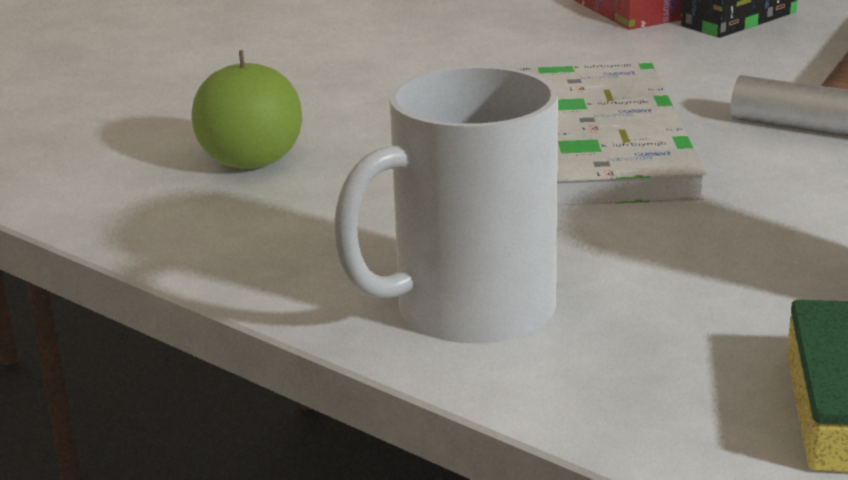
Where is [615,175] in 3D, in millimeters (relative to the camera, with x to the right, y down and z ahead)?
(103, -35, 773)

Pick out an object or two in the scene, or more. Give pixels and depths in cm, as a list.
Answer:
- mug (465, 204): 62.1 cm

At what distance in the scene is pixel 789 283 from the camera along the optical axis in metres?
0.692

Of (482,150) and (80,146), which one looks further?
(80,146)

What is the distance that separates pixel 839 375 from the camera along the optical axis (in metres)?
0.565

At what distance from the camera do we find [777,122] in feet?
2.822

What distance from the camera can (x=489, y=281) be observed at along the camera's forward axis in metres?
0.638

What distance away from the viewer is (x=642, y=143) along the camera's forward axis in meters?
0.811

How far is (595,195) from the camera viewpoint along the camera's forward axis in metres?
0.778

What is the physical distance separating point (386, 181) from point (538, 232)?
19.1cm

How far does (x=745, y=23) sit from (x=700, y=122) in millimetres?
181

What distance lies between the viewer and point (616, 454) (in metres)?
0.571

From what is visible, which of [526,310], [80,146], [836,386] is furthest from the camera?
[80,146]

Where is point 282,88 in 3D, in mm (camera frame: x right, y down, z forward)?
(-80, -86, 814)

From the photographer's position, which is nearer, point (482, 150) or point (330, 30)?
point (482, 150)

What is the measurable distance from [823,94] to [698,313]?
0.237 m

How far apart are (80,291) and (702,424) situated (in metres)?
0.337

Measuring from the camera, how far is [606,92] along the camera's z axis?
0.884m
